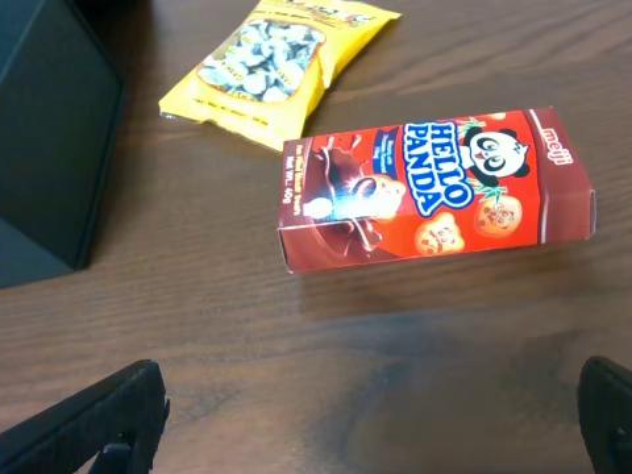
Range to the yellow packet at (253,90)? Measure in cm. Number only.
27.9

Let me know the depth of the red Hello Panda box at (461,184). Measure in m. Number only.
0.191

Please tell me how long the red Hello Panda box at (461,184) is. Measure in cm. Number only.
13.7

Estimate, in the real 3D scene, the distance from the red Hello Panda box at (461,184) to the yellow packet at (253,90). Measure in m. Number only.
0.163

